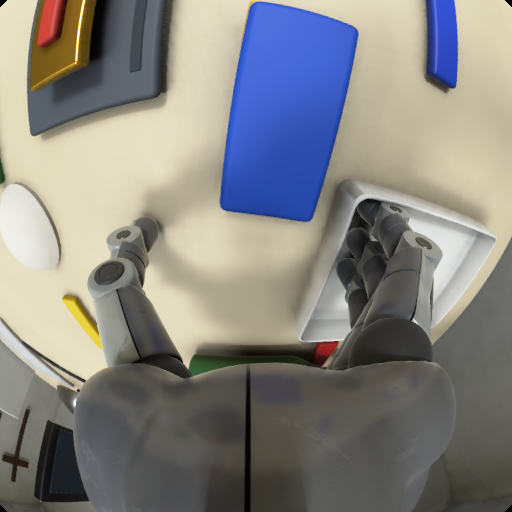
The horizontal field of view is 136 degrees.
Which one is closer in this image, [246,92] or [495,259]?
[246,92]

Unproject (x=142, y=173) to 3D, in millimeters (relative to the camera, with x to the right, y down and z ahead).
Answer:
(-83, -60, 134)

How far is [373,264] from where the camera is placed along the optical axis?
120 mm

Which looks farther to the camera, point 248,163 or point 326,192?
point 326,192

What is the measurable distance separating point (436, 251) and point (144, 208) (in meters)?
0.190

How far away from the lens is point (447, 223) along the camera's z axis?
0.520ft

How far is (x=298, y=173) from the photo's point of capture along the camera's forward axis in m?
0.113

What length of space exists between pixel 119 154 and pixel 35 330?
54.6cm

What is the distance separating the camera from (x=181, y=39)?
3.10 inches

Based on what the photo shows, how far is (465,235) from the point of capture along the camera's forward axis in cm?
16.7

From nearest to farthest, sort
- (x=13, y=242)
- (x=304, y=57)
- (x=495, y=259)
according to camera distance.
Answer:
1. (x=304, y=57)
2. (x=13, y=242)
3. (x=495, y=259)

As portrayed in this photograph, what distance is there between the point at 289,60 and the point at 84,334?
0.448m

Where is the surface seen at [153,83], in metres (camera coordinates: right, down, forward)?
(-0.059, -0.100, 0.086)

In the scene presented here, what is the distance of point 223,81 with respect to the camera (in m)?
0.100

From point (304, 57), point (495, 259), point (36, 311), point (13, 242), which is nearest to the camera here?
point (304, 57)

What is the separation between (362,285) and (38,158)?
0.988 ft

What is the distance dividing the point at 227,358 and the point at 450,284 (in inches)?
12.82

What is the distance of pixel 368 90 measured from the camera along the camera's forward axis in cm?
10.0

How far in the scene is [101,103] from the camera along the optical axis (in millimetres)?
87

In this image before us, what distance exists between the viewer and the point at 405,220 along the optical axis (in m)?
0.105

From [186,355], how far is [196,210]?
242 millimetres

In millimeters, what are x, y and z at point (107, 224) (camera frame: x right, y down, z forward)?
(-131, -28, 157)

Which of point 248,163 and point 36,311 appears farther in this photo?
point 36,311
